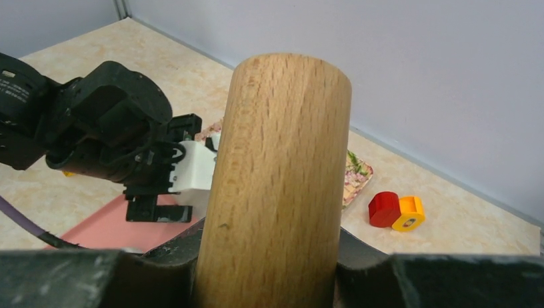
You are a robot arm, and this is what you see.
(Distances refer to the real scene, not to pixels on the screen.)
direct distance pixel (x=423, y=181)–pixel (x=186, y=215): 456 millimeters
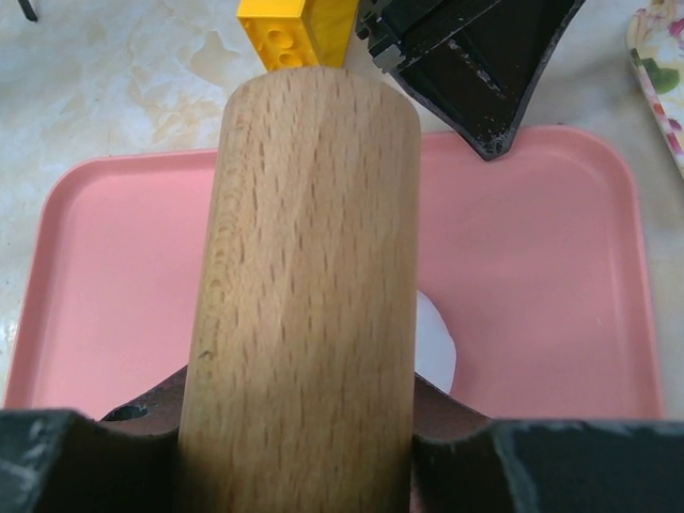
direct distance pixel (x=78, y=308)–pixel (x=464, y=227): 214 millimeters
